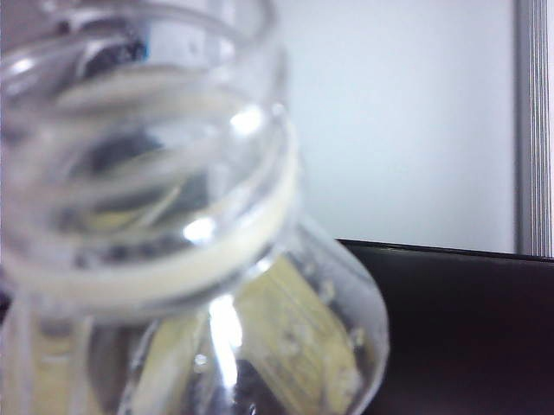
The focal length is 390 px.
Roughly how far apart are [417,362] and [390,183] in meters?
0.17

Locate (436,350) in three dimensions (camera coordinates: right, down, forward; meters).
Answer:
(0.078, 0.073, 0.199)

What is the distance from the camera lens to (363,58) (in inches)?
14.26

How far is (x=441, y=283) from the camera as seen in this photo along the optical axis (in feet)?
0.67

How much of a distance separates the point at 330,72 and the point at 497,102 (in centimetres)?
15.0

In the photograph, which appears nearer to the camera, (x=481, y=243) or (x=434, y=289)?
(x=434, y=289)

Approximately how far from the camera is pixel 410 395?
7.72 inches

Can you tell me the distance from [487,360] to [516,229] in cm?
17.0

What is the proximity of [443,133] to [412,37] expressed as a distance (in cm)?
9.6

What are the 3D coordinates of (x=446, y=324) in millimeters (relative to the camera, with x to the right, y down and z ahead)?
(83, 60, 201)

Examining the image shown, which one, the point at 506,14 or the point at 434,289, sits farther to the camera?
the point at 506,14

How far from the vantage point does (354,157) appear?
345 mm

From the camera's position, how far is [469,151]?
34.3 cm

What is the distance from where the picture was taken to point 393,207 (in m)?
0.34

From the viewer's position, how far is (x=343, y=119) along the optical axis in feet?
1.16

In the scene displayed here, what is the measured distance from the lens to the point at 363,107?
1.161 ft

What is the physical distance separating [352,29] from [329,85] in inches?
2.34

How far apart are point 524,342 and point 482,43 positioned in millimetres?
279

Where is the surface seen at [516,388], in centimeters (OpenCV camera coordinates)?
(11.4, 8.9, 19.2)

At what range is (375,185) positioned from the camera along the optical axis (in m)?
0.34

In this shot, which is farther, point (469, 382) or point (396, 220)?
point (396, 220)
